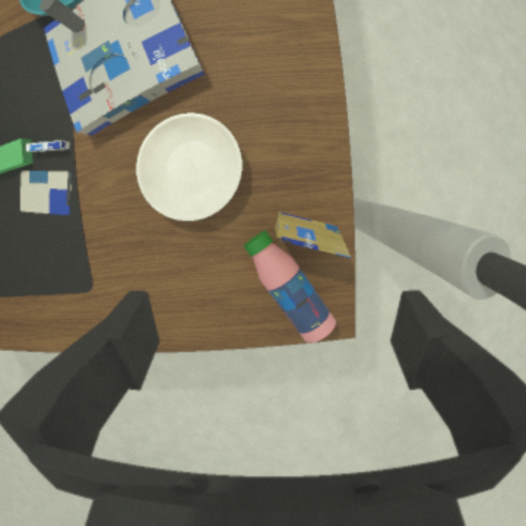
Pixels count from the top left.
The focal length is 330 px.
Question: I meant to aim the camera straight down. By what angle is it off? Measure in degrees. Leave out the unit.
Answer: 14

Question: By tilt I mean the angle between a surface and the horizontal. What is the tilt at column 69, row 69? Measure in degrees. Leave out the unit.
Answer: 0

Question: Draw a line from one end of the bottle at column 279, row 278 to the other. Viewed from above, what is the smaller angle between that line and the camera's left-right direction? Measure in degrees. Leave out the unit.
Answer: 55

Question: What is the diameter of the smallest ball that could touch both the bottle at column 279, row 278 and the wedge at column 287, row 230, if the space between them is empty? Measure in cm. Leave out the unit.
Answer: 0.7

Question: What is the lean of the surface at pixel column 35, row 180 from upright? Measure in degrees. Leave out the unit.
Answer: 90

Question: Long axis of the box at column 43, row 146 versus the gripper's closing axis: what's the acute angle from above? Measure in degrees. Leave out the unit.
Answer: 5

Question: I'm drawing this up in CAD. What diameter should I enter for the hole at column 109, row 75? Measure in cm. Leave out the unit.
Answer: 5.2

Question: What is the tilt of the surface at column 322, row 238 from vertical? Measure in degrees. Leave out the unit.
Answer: 13

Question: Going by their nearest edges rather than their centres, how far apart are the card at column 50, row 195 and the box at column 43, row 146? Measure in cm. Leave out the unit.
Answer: 2.5

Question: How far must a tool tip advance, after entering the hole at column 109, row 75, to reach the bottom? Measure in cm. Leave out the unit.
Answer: 0.5

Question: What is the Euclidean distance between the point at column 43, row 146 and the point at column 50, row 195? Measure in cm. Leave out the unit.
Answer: 6.4

